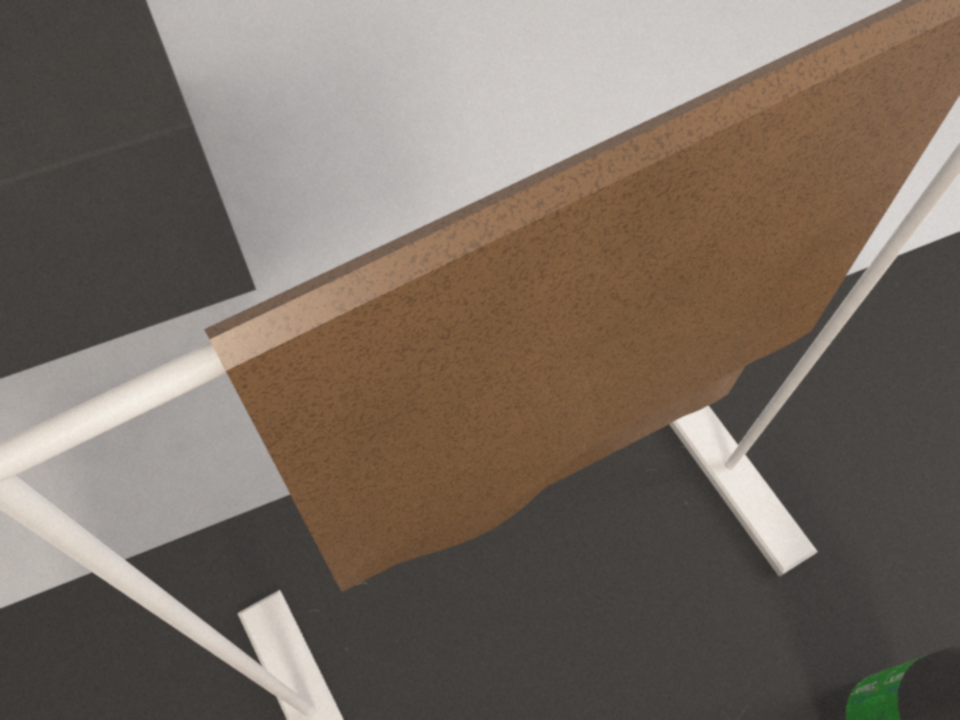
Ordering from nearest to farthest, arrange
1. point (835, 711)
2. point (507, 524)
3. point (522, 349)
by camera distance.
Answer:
1. point (522, 349)
2. point (835, 711)
3. point (507, 524)

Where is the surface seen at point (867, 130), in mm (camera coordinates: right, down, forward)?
(110, -65, 267)

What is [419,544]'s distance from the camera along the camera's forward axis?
44.5 cm

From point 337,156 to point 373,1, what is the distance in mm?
352

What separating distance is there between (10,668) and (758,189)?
0.575 metres

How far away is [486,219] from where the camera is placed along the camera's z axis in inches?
8.10

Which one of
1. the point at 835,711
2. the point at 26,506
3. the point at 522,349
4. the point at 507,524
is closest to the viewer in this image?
the point at 26,506

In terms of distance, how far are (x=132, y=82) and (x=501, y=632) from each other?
827 millimetres

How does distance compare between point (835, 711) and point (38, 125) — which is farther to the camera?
point (38, 125)

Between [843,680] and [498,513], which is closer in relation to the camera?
[498,513]

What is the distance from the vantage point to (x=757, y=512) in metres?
0.654

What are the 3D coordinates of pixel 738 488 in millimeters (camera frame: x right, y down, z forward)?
(181, 90, 661)

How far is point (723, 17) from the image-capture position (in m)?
1.704

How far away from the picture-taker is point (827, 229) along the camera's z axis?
0.316 meters

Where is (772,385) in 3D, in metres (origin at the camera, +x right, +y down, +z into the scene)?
(0.220, 0.019, 0.710)

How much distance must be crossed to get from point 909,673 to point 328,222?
45.81 inches

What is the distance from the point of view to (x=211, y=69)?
1630 mm

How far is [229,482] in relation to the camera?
1.303 m

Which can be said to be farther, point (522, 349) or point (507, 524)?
point (507, 524)

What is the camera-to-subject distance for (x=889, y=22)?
0.233 m

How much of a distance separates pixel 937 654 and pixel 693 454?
224 millimetres

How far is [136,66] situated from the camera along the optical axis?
112.9 cm

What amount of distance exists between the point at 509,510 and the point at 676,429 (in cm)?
25.9
